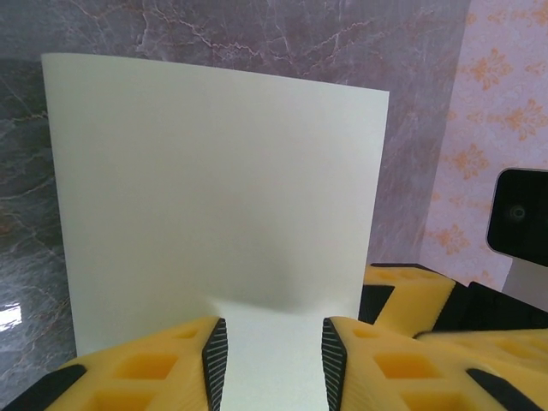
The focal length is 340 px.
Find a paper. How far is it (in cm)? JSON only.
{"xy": [217, 187], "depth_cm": 9.5}
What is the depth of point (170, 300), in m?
0.104
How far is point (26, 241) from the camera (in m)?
0.103
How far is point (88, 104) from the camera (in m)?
0.084
